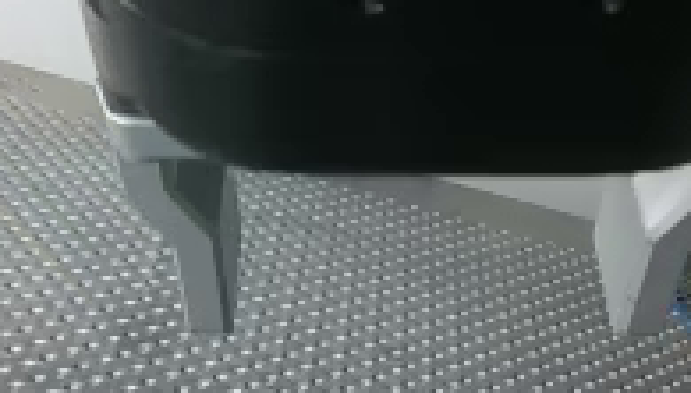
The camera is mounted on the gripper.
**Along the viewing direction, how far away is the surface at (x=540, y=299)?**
830 mm

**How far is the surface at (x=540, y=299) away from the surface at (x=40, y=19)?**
851 mm

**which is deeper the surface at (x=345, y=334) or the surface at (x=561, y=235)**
the surface at (x=561, y=235)

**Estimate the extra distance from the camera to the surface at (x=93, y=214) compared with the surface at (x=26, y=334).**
131 mm

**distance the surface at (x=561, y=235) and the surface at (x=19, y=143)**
456 mm

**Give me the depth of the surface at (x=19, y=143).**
830 mm

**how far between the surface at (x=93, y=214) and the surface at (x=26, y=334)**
149 mm

